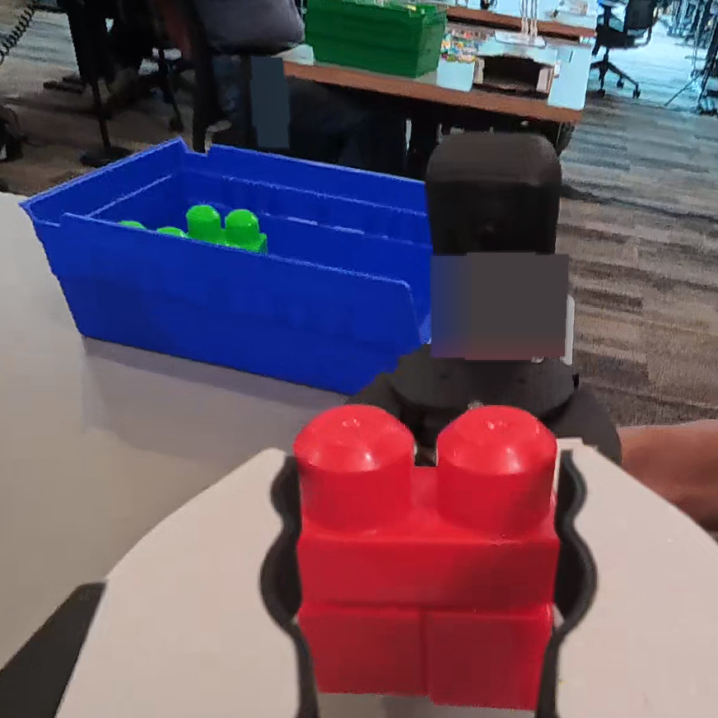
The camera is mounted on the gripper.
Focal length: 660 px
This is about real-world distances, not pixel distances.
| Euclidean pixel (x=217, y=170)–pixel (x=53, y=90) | 412.8 centimeters |
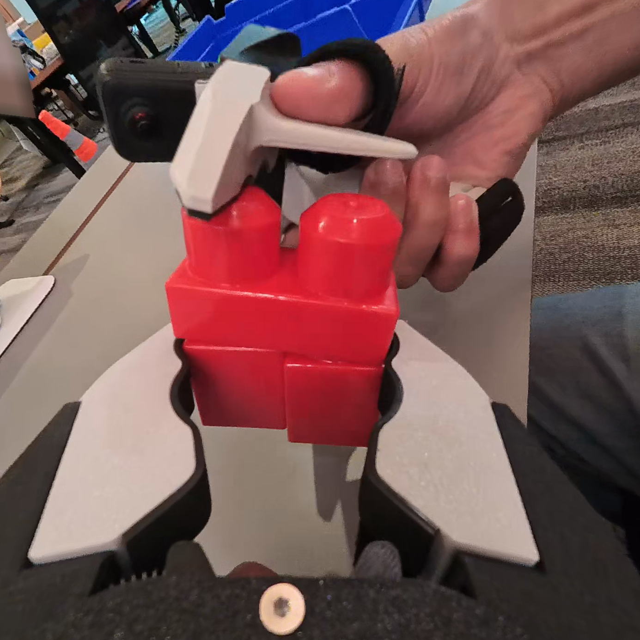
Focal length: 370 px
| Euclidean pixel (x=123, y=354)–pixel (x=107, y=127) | 20.4 centimeters |
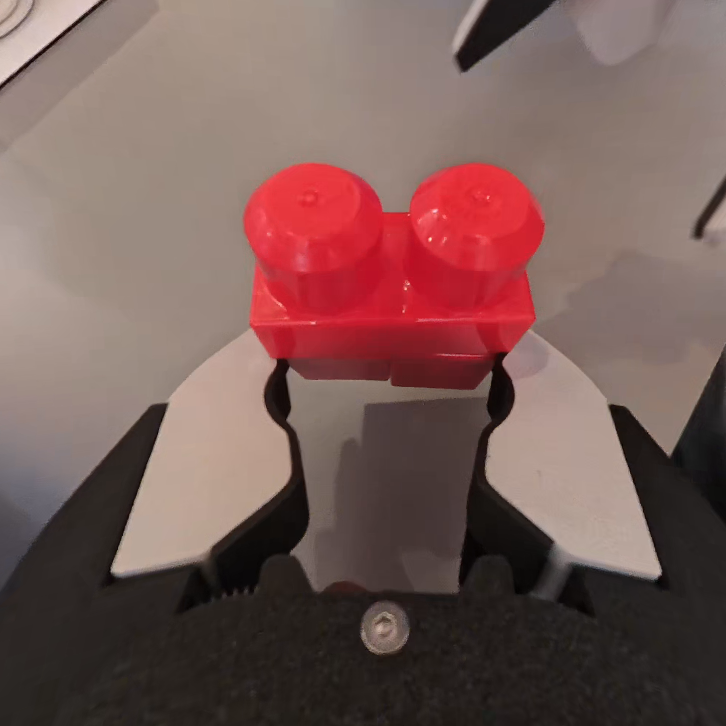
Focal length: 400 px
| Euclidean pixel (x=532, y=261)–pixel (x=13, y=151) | 38.4 centimeters |
